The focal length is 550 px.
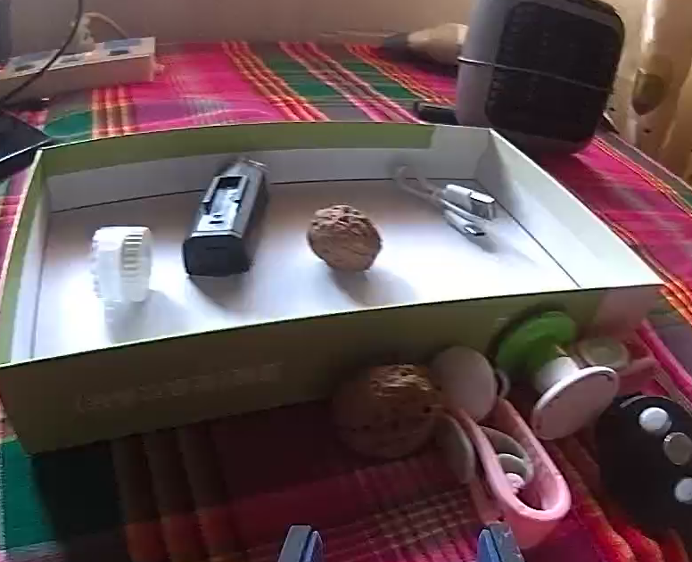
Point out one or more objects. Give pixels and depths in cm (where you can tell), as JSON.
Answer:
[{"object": "coiled silver cable", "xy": [457, 202]}, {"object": "green-capped spool", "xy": [533, 336], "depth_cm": 17.6}, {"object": "pink case", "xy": [520, 479], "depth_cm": 14.0}, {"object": "white-ended spool", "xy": [573, 399], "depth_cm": 16.0}, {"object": "walnut", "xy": [343, 236], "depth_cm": 21.3}, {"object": "shallow open cardboard box", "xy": [185, 394], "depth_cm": 14.8}]

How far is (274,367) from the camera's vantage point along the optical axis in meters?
0.15

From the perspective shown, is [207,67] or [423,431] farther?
[207,67]

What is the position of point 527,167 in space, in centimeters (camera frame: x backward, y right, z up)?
(-27.9, 9.4, 6.3)

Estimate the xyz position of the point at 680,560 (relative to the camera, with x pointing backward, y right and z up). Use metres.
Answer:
(-0.135, 0.107, -0.085)

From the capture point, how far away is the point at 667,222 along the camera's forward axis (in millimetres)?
350

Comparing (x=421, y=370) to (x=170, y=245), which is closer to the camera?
(x=421, y=370)

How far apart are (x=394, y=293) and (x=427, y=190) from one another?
0.10 m

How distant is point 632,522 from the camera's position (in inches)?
5.77

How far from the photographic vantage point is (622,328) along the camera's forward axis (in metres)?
0.21

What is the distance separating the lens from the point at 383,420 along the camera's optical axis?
5.75 inches

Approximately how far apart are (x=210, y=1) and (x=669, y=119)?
51.0 cm

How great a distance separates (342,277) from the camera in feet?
0.73

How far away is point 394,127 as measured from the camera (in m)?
0.28

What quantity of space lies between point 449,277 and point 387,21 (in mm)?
495

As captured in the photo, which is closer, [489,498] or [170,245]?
[489,498]

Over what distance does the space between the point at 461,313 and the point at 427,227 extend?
10.6 cm

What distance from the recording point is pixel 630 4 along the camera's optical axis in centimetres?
53.0
